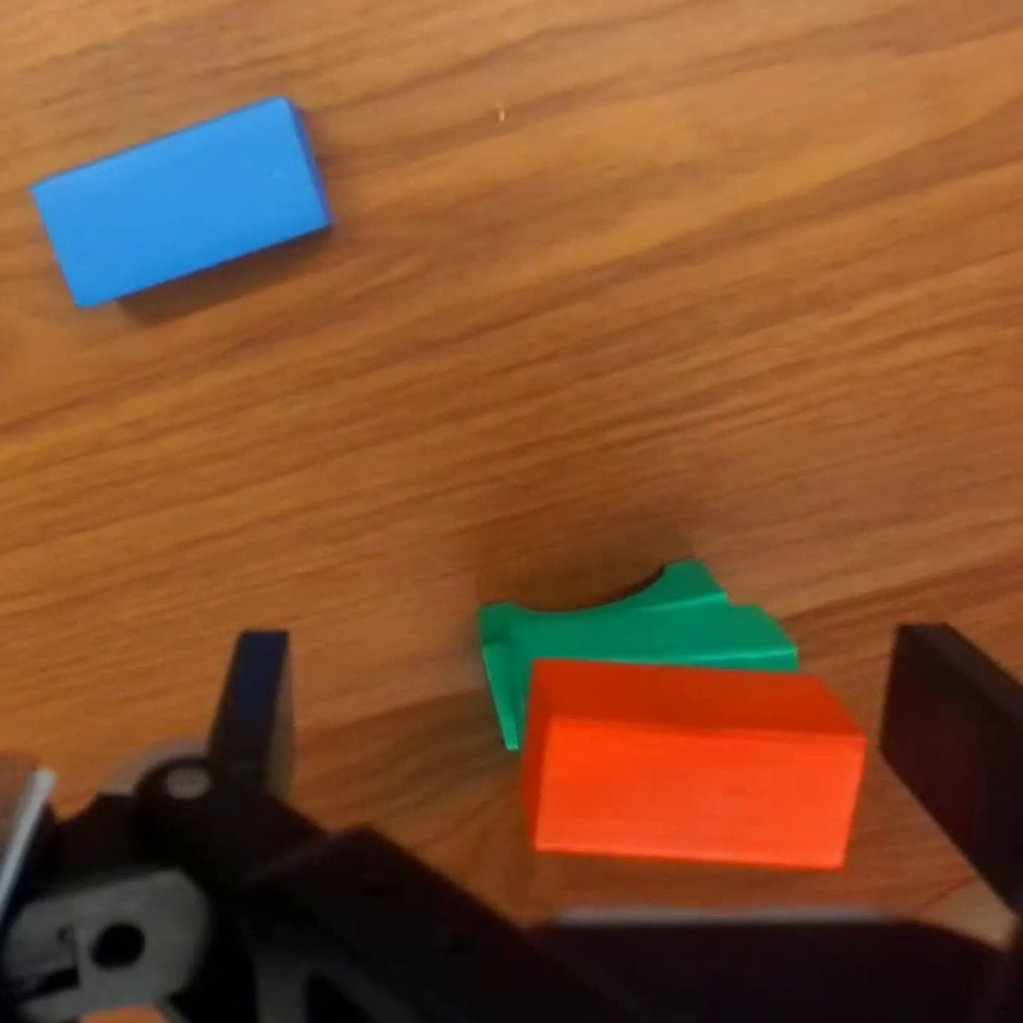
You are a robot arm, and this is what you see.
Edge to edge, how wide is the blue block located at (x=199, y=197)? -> 2.9cm
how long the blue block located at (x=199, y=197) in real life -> 6.2cm
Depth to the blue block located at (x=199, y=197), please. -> 24.7cm
